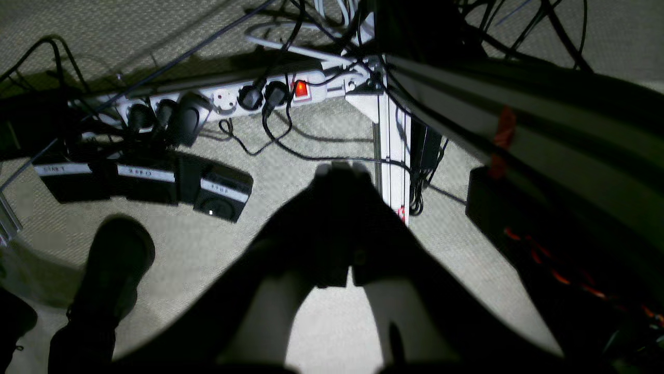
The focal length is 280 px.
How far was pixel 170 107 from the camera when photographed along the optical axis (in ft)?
1.40

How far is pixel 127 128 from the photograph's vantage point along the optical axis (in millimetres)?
432

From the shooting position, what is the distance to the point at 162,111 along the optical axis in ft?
1.40

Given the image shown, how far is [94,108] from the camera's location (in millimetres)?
416

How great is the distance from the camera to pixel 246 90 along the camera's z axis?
423mm

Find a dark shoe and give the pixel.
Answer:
(111,265)

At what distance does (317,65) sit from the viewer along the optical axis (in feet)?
1.37

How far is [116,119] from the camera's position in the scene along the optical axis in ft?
1.40

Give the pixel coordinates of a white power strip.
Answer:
[228,98]

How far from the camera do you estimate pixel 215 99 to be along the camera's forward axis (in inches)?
17.16
